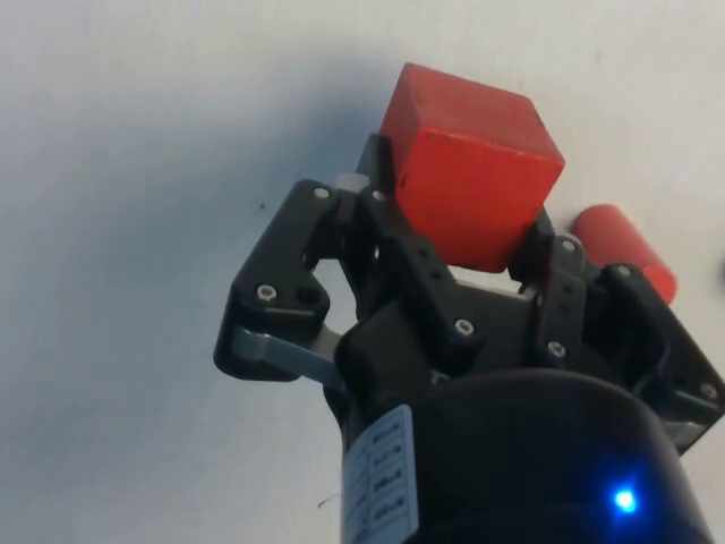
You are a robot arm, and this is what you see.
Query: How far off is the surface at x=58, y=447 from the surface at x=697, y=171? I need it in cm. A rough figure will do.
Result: Roughly 39 cm.
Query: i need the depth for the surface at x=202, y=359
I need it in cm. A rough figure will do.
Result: Roughly 39 cm.
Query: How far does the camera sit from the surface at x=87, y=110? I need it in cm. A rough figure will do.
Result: Roughly 30 cm.
